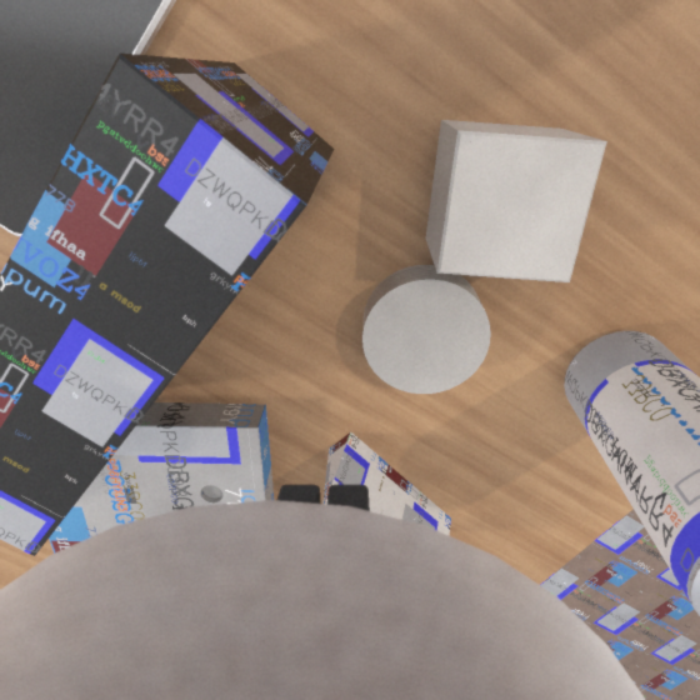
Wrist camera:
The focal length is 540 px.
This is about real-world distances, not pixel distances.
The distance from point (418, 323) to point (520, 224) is 6.9 cm.
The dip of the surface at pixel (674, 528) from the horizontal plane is 90 degrees.
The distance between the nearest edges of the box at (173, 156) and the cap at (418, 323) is 5.6 cm.
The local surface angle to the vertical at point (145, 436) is 90 degrees.
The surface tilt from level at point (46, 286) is 0 degrees.
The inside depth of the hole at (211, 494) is 0.4 cm.
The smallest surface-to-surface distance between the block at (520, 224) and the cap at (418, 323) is 1.3 cm.
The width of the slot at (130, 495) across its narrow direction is 0.6 cm.
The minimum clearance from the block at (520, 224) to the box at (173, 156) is 4.5 cm.
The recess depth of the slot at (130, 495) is 0.3 cm.
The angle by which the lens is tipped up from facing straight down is 27 degrees.
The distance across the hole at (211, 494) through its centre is 1.3 cm.
